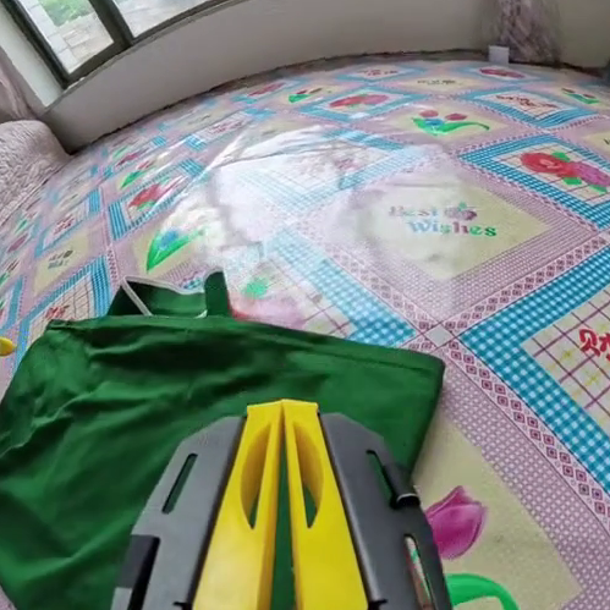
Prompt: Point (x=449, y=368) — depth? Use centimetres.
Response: 27.7 centimetres.

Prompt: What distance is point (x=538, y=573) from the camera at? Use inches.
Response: 5.6 inches.

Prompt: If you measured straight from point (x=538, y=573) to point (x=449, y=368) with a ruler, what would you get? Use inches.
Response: 6.9 inches.

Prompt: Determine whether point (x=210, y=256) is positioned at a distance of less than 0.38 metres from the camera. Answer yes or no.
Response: No.

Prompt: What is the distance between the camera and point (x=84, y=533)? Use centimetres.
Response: 23.1 centimetres.

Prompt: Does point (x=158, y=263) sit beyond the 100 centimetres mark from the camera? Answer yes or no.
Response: No.

